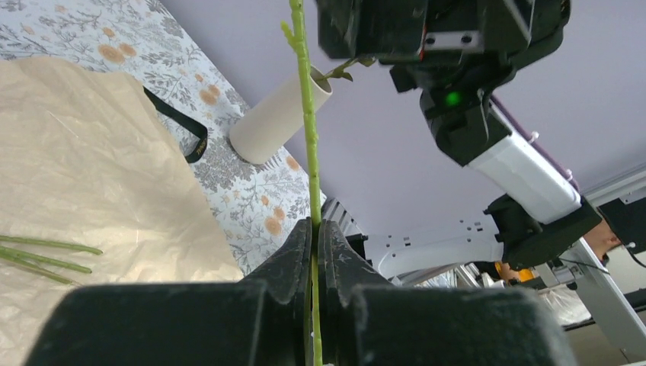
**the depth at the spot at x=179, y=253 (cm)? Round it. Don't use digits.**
forty-four centimetres

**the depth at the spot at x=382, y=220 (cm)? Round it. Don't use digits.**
eighty-six centimetres

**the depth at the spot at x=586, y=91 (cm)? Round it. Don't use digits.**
sixty-one centimetres

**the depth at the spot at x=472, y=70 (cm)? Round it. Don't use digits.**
twenty-nine centimetres

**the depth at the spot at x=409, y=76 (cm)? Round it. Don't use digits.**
twenty-nine centimetres

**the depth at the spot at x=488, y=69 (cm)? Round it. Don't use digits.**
twenty-eight centimetres

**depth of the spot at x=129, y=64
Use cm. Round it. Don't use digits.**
fifty-seven centimetres

